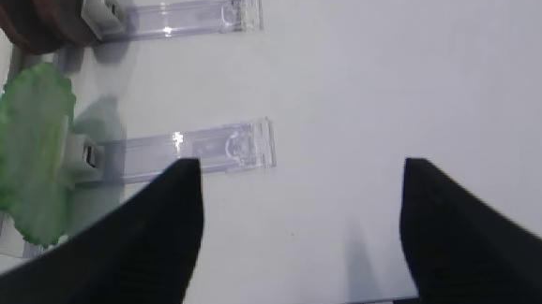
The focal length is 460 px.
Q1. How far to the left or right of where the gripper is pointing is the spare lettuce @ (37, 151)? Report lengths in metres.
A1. From here, 0.159 metres to the left.

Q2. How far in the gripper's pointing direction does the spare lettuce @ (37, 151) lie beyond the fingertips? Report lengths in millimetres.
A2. Approximately 142 millimetres.

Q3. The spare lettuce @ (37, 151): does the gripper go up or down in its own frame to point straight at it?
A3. It's down in the gripper's frame.

